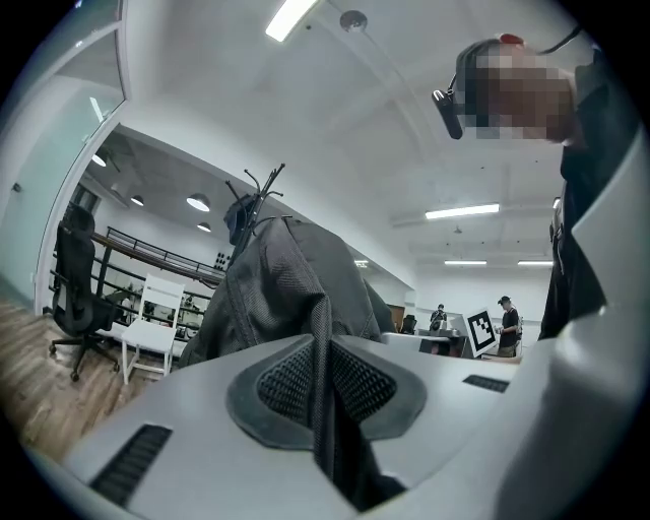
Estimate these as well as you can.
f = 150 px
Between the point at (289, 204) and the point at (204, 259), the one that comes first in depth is the point at (289, 204).
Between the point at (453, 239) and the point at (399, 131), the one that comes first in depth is the point at (399, 131).
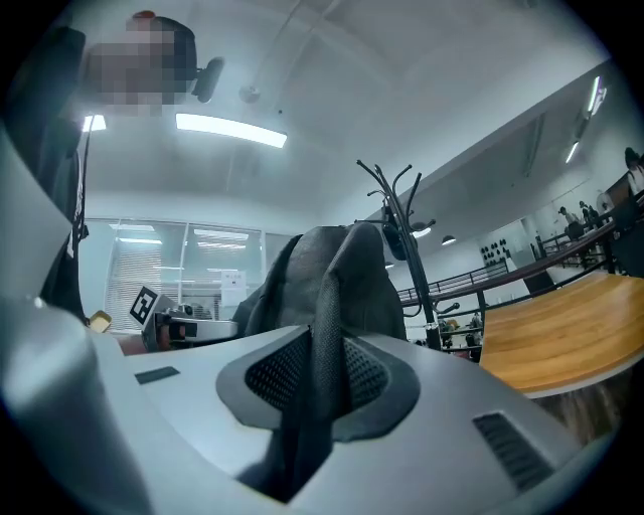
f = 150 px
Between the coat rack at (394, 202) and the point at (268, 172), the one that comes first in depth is the coat rack at (394, 202).
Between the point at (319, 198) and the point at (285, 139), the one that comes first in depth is the point at (285, 139).
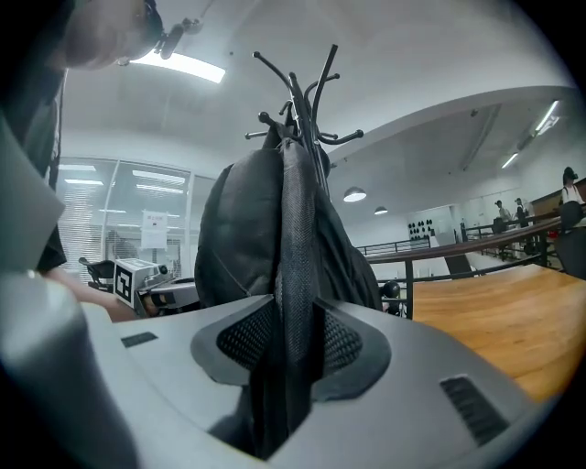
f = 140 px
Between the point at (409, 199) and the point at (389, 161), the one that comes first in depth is the point at (389, 161).
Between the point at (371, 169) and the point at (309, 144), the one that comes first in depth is the point at (309, 144).
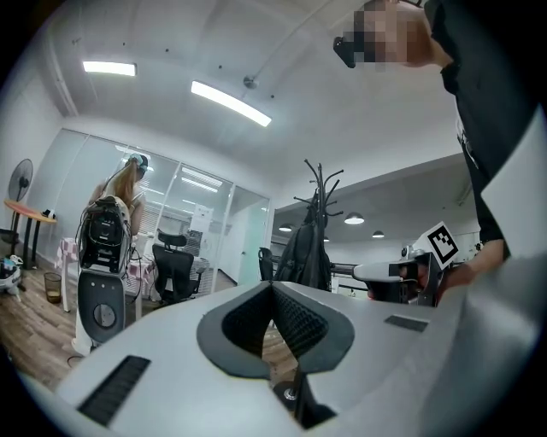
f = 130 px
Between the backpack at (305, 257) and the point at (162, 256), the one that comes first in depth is the backpack at (305, 257).
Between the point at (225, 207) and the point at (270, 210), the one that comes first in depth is the point at (225, 207).
